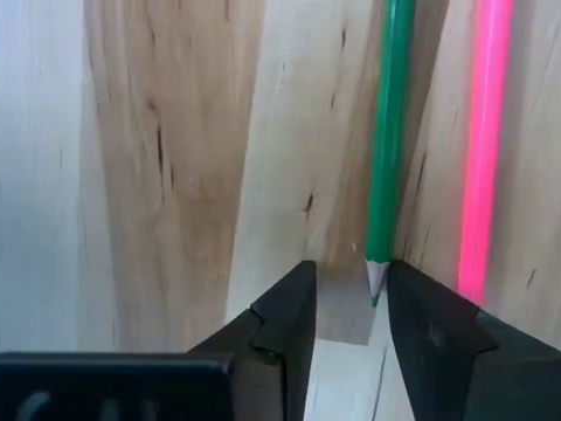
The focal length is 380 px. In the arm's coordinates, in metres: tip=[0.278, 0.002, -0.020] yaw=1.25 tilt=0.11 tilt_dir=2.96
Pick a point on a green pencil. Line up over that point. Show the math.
Green pencil: at (392, 107)
Spot straight below the gripper: (357, 280)
Error right in the image: about 0.007 m
Error up in the image: about 0.048 m
Image right, in the arm's axes = (cos(yaw), sin(yaw)) = (cos(1.25), sin(1.25)) = (0.315, 0.949)
Image up, in the arm's axes = (-sin(yaw), cos(yaw)) = (-0.949, 0.315)
Move = error right * image right + error up * image up = 0.007 * (0.315, 0.949) + 0.048 * (-0.949, 0.315) = (-0.043, 0.022) m
Goal = tip + move = (0.278, 0.002) + (-0.043, 0.022) = (0.235, 0.024) m
Length of the move = sqrt((-0.043)^2 + 0.022^2) = 0.048 m
Lined up before the move (within 0.02 m)? 0.048 >= 0.02, so no
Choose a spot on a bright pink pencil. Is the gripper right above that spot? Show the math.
Bright pink pencil: at (492, 63)
Spot straight below the gripper: (357, 280)
Error right in the image: about 0.030 m
Error up in the image: about 0.058 m
Image right, in the arm's axes = (cos(yaw), sin(yaw)) = (cos(1.25), sin(1.25)) = (0.315, 0.949)
Image up, in the arm's axes = (-sin(yaw), cos(yaw)) = (-0.949, 0.315)
Move = error right * image right + error up * image up = 0.030 * (0.315, 0.949) + 0.058 * (-0.949, 0.315) = (-0.046, 0.047) m
Goal = tip + move = (0.278, 0.002) + (-0.046, 0.047) = (0.232, 0.049) m
Length of the move = sqrt((-0.046)^2 + 0.047^2) = 0.066 m
Lined up (within 0.02 m)? 0.066 >= 0.02, so no
